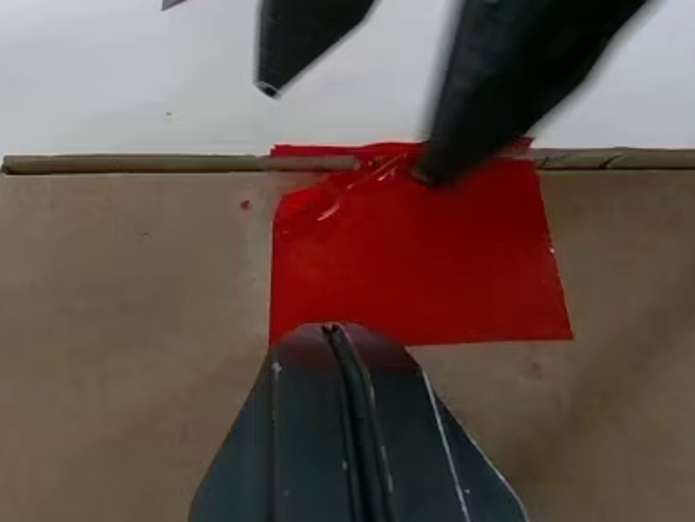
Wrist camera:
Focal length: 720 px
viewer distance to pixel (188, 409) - 98 mm
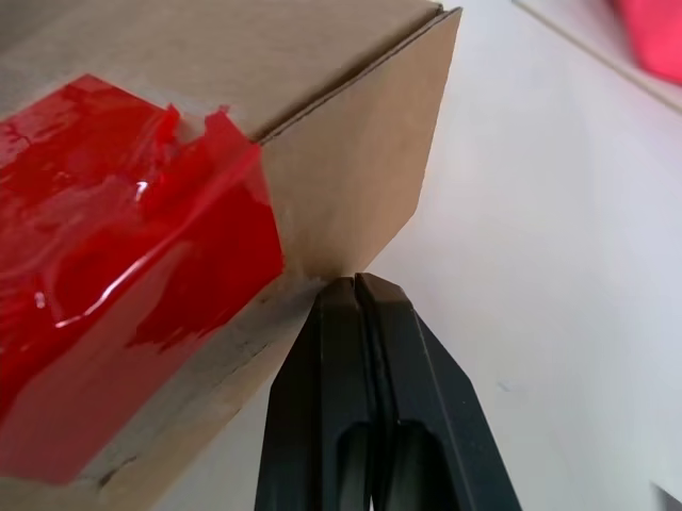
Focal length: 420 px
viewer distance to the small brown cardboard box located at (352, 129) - 72 mm
